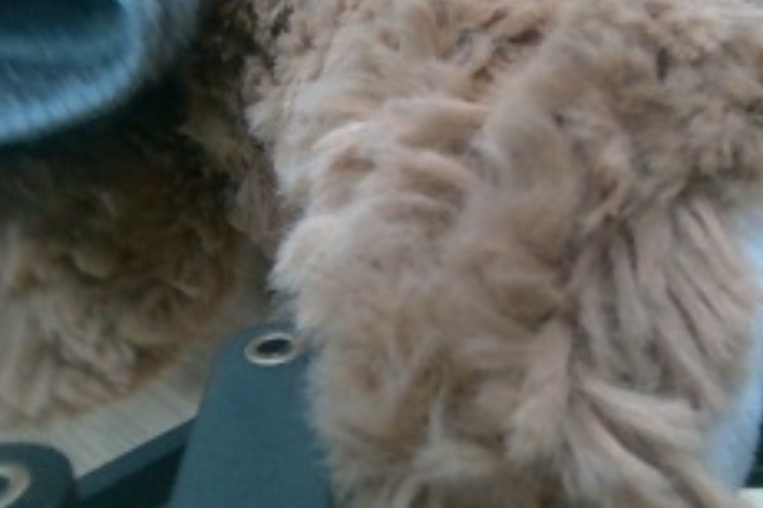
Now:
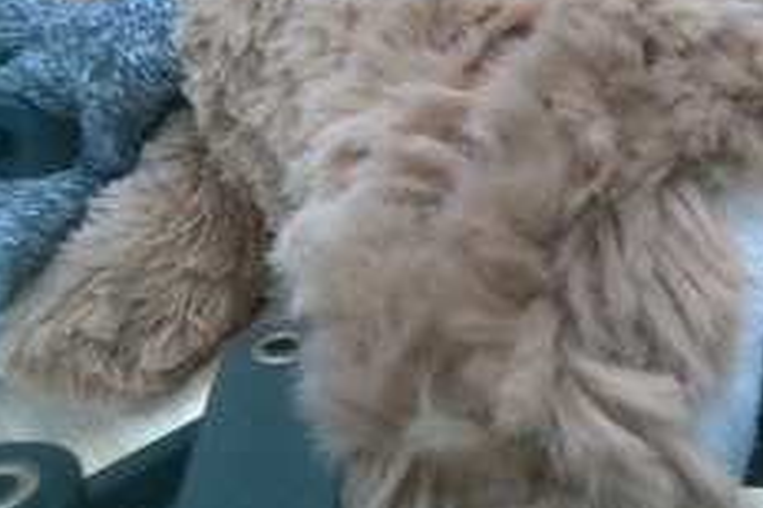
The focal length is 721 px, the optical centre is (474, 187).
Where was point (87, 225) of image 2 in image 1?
moved
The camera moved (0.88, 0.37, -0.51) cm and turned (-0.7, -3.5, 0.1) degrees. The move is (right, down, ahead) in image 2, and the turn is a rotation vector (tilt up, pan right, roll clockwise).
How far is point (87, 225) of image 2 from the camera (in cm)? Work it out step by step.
Match in image 1: it moved, so can't triangulate
Estimated depth ≈ 20.4 cm
